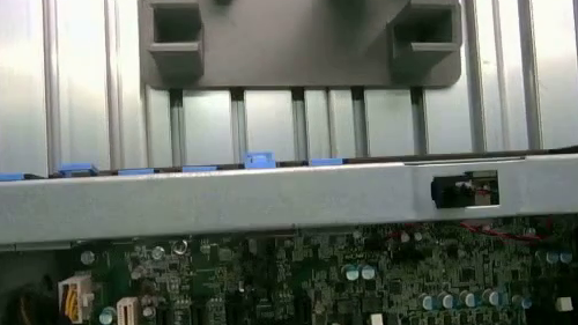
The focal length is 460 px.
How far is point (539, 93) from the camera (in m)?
0.308
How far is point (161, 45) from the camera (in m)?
0.255
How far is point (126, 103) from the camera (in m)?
0.295
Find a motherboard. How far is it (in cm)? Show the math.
Position in the image: (422, 298)
Edge pixels: (69, 317), (525, 317)
Size in pixels = 525 - 69 = 456 px
True size: about 27.0 cm
Depth = focal length * true size / size in pixels = 460 * 27.0 / 456 = 27.2 cm
